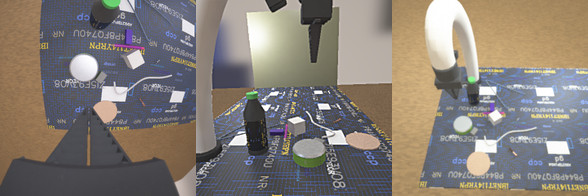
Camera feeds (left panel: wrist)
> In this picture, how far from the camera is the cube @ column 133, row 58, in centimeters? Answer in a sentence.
Judging by eye, the cube @ column 133, row 58 is 31.1 centimetres from the camera.
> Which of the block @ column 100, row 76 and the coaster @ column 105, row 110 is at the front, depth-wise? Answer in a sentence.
Between the block @ column 100, row 76 and the coaster @ column 105, row 110, the lens is nearest to the block.
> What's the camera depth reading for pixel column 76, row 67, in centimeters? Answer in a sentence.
In this image, the depth of pixel column 76, row 67 is roughly 31.3 centimetres.
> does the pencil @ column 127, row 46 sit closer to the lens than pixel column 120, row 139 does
yes
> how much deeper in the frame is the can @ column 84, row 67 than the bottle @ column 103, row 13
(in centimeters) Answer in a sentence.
The range offset of the can @ column 84, row 67 beyond the bottle @ column 103, row 13 is 14.2 centimetres.
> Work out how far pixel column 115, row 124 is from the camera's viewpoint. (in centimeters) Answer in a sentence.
The range from the camera to pixel column 115, row 124 is 45.8 centimetres.
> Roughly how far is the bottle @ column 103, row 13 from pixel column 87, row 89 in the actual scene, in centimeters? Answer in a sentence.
The bottle @ column 103, row 13 and pixel column 87, row 89 are 25.0 centimetres apart.
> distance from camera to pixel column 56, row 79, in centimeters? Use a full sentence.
The camera's distance to pixel column 56, row 79 comes out to 35.4 centimetres.
